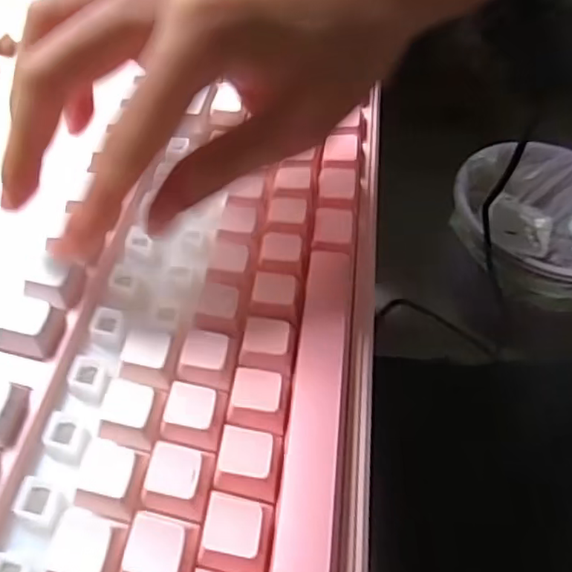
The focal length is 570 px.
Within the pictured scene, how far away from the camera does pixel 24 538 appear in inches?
6.62

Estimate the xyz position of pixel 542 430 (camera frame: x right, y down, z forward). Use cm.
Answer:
(16.5, 8.7, 43.8)

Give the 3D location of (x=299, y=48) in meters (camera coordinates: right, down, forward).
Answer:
(0.003, -0.068, 0.153)

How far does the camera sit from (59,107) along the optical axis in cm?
15.9

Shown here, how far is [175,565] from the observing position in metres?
0.163

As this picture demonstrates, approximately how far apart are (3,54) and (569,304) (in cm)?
83.8

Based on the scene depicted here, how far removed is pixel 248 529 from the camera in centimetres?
17.1

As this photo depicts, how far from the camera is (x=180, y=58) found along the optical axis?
143 mm

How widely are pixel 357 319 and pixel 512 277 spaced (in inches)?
30.55

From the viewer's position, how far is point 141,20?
14.9 cm

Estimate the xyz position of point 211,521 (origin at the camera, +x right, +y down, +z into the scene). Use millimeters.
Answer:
(-22, 61, 171)

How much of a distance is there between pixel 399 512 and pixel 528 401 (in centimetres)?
11.7

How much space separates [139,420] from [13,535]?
4.4 centimetres

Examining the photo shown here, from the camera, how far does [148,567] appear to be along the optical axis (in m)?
0.162

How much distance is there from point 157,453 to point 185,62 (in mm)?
113

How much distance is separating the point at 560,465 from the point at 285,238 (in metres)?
0.294

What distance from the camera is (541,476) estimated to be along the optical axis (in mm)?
429

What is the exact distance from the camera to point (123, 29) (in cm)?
15.0
